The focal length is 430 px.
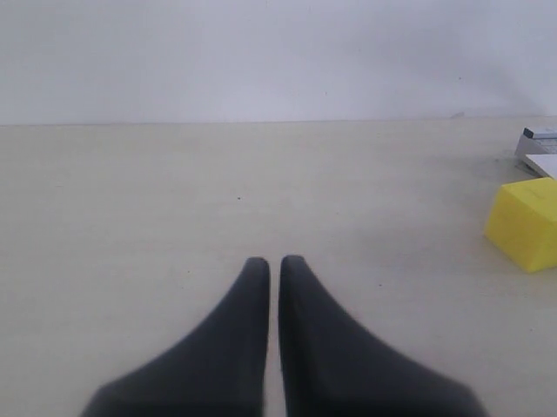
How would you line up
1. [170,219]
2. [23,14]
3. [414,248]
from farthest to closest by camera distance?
[23,14]
[170,219]
[414,248]

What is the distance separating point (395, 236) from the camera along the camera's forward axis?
0.432 m

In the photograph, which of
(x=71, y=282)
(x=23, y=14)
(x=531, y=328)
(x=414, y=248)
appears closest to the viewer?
(x=531, y=328)

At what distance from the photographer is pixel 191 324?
1.102ft

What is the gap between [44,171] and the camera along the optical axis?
0.541 meters

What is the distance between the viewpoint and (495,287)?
37.4cm

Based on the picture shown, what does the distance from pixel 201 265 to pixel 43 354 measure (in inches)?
5.42

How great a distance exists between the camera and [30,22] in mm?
585

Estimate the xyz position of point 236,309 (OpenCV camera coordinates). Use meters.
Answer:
(-0.008, 0.024, 0.084)

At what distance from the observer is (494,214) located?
42.0 cm

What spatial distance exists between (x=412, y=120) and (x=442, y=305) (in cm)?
40.4

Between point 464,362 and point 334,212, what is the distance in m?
0.200

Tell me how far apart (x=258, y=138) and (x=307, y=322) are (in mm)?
559

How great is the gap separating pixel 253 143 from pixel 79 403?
0.403 metres

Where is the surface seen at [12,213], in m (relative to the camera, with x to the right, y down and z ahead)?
(-0.283, 0.026, 0.464)

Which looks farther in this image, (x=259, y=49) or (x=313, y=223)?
(x=259, y=49)

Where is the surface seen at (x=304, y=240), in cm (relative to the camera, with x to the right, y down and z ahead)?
(2.7, 5.1, 42.6)

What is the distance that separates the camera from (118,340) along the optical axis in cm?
32.4

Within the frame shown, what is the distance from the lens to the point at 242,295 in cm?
9.1

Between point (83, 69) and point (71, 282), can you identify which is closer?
point (71, 282)

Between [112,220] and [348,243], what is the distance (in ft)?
0.808

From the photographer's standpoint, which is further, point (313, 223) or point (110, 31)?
point (110, 31)

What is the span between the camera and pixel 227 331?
2.97 inches
